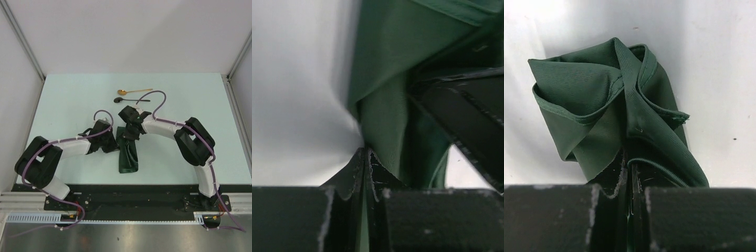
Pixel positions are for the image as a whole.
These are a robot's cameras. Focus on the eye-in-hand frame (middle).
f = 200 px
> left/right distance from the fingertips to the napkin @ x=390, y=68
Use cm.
right by 1.8 cm
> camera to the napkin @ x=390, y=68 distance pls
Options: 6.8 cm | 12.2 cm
12.2 cm
